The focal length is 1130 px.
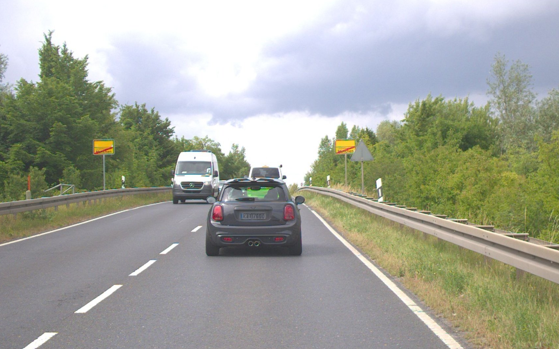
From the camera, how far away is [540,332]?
30.9 ft

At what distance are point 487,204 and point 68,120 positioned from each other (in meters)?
34.1

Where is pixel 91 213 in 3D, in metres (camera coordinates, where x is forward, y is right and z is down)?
(36.19, -6.01, 1.25)

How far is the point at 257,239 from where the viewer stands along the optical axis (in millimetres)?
19545

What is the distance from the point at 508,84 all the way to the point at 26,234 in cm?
3350

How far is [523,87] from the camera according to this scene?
2145 inches

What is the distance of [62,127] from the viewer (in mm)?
55883

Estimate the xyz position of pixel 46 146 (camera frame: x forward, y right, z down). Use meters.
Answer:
(58.49, -12.05, -1.44)

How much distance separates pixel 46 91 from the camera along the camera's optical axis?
55.8m

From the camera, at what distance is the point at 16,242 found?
81.0 feet

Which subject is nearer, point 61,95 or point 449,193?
point 449,193

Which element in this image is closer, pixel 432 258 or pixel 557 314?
pixel 557 314

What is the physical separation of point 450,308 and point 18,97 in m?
49.0

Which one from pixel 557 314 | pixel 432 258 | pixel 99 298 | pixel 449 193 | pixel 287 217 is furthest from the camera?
pixel 449 193

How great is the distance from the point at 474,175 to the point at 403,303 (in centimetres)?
1524

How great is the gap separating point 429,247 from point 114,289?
21.1 feet

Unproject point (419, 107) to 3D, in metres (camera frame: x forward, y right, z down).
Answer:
(72.13, 8.93, -4.24)

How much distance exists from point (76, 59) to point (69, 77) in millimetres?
4788

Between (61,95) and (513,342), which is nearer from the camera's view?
(513,342)

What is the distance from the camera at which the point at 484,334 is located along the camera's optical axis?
10.2 metres

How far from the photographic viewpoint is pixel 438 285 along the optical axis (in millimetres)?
14231

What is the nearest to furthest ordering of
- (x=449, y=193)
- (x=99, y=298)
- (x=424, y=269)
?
1. (x=99, y=298)
2. (x=424, y=269)
3. (x=449, y=193)

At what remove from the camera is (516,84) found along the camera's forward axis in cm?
5465
